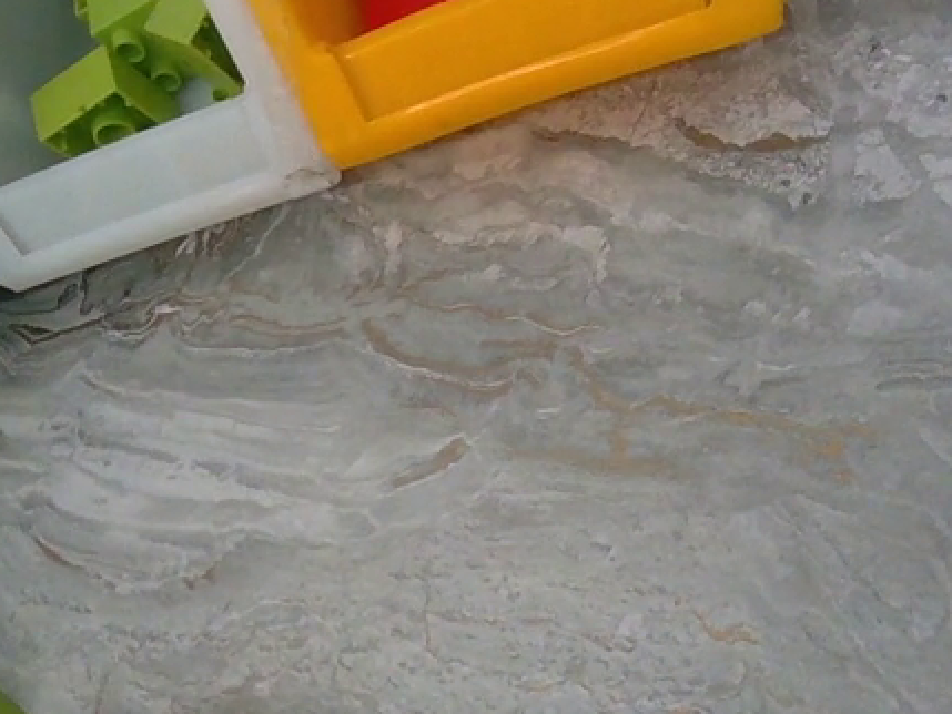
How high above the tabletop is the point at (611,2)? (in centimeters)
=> The point at (611,2) is 4.1 cm above the tabletop.
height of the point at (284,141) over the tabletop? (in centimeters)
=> Relative to the tabletop, the height of the point at (284,141) is 3.9 cm.
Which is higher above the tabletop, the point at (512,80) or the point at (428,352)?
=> Of the point at (512,80) and the point at (428,352), the point at (512,80) is higher.
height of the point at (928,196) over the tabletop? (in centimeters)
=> The point at (928,196) is 0.0 cm above the tabletop.
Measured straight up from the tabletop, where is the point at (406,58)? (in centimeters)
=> The point at (406,58) is 4.5 cm above the tabletop.
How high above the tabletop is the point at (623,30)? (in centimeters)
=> The point at (623,30) is 3.6 cm above the tabletop.
